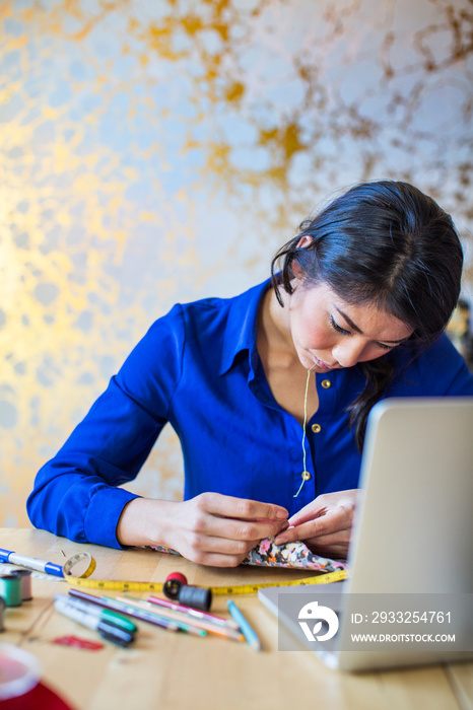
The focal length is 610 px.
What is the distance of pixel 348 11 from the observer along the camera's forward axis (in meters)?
3.34

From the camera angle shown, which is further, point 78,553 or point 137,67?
point 137,67

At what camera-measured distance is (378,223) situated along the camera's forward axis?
1.29 metres

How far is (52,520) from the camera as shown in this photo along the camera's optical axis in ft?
4.25

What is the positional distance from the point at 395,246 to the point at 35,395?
8.18ft

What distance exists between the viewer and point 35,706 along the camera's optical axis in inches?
23.4

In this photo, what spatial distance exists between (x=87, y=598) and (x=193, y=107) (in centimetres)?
292

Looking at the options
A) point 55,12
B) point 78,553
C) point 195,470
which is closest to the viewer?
point 78,553

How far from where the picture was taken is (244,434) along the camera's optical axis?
1.59 m

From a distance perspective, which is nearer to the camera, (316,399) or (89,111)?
(316,399)

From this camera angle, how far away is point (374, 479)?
0.69 m

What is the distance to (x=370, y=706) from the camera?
27.2 inches

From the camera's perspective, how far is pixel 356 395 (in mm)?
1673

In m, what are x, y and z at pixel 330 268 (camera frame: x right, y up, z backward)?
(0.20, 0.19, -1.34)

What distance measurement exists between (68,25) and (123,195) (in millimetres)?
910

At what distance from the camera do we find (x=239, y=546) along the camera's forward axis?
3.57 feet

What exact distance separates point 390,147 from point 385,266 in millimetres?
2422

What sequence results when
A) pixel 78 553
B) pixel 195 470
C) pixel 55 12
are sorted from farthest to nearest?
pixel 55 12 → pixel 195 470 → pixel 78 553

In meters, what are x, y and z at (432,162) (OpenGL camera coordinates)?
(1.10, 1.08, -3.45)

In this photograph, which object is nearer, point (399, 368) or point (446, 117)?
point (399, 368)

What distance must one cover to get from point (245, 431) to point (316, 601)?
686mm

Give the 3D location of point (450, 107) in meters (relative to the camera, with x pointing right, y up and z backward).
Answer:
(1.19, 1.38, -3.43)

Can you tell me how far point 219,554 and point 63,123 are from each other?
2830 millimetres
